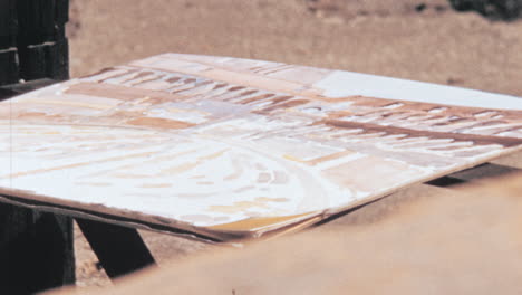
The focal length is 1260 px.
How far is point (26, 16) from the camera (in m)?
3.36
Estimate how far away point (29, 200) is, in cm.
229.9
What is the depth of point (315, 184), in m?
2.35
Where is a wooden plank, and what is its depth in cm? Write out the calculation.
Location: (116, 247)
Edge pixels: (76, 220), (148, 266)
Size in the image = √((148 − 76)² + (266 − 220)²) = 85 px
Real size ≈ 17.0 cm
Distance from the camera = focal length × real size ÷ size in the image = 1260 × 17.0 ÷ 85 = 252.0 cm
